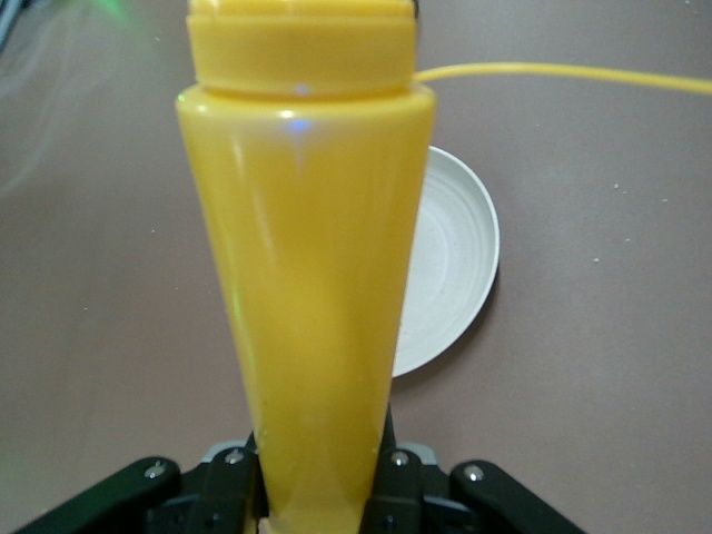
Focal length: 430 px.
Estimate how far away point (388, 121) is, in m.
0.07
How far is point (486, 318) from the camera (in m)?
0.30
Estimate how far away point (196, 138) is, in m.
0.07
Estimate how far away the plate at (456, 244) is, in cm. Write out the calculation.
Actual span ≈ 13.7 cm
Edges: (439, 354), (469, 168)
Span in pixels = √((469 - 439)² + (354 - 168)²) = 188 px
Depth = focal length × actual span / span in pixels = 430 × 13.7 / 188 = 31.3 cm
